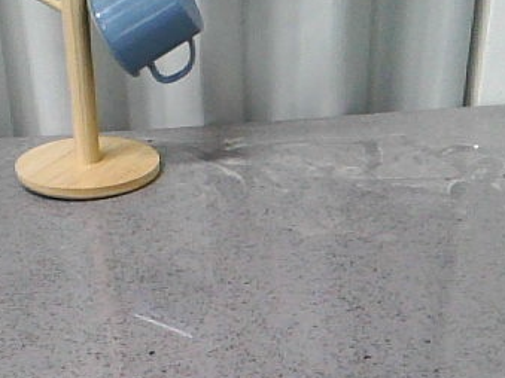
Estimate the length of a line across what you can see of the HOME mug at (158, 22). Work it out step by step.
Physical size ≈ 7.8 cm
Endpoints: (110, 50), (194, 2)
Size in the image = √((194 − 110)² + (50 − 2)²) = 97 px
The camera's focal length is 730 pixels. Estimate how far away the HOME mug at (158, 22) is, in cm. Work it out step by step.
Depth = focal length × physical size / size in the image = 730 × 7.8 / 97 = 58.7 cm
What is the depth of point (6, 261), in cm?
49.9
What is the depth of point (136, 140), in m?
0.679
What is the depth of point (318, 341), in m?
0.388
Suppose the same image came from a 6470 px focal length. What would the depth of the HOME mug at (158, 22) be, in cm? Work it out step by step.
Depth = focal length × physical size / size in the image = 6470 × 7.8 / 97 = 520.3 cm
